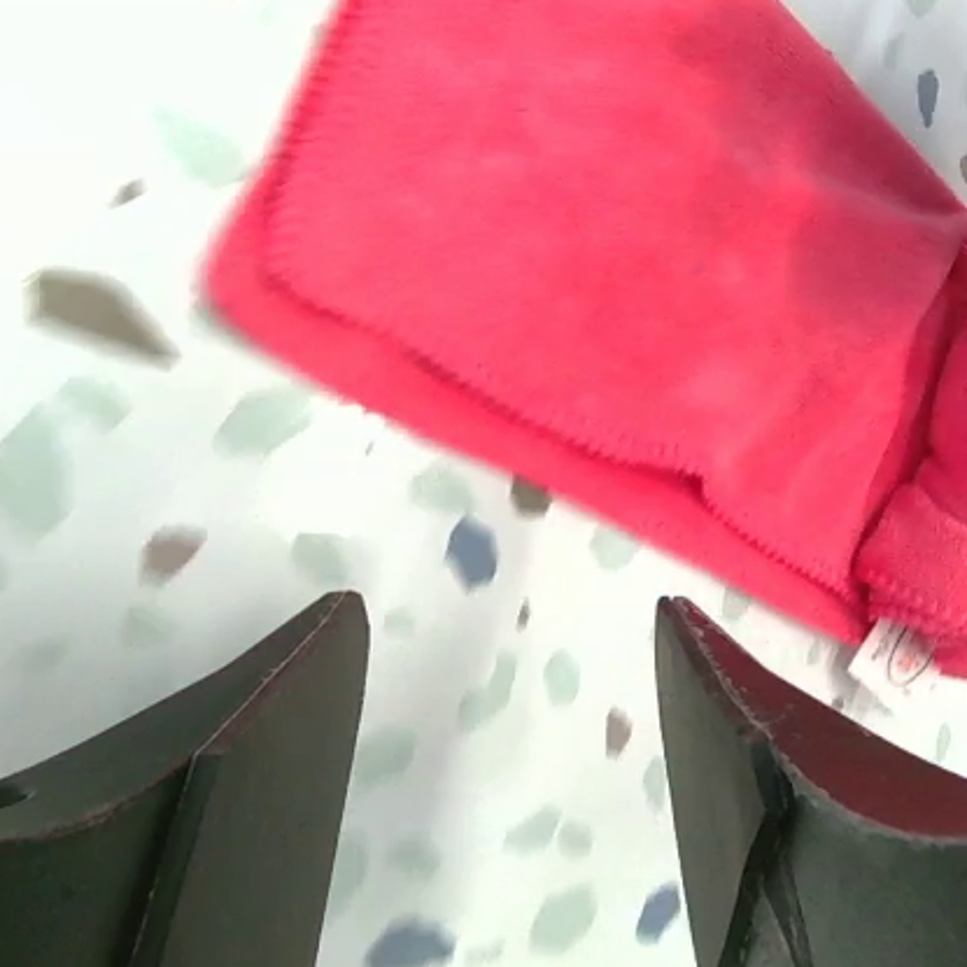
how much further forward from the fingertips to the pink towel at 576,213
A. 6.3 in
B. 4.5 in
B
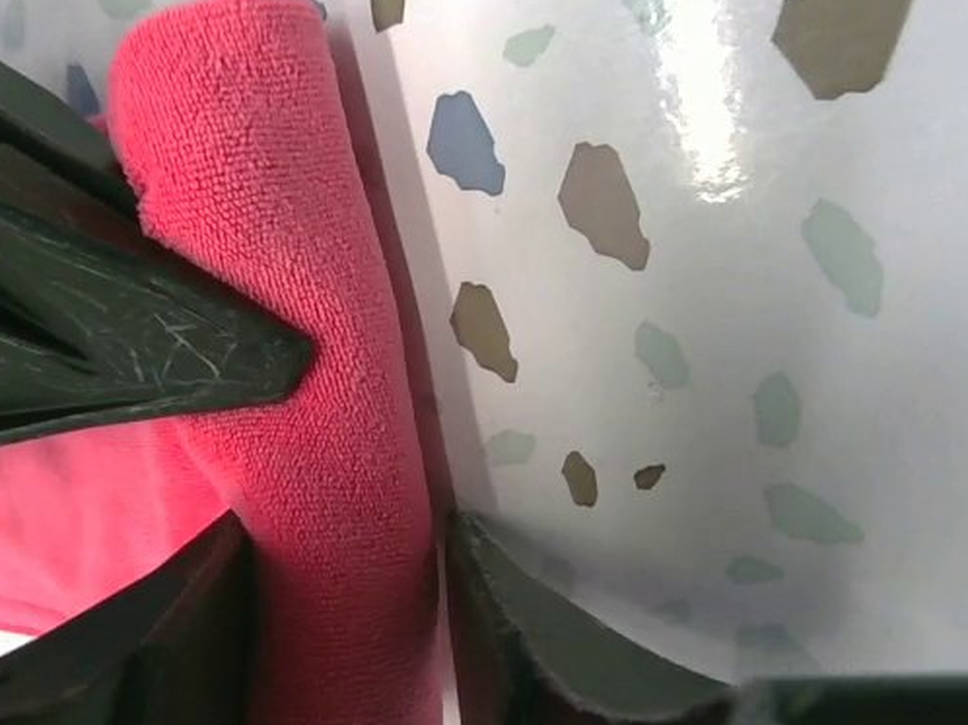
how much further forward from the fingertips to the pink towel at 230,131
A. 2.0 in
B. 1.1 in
B
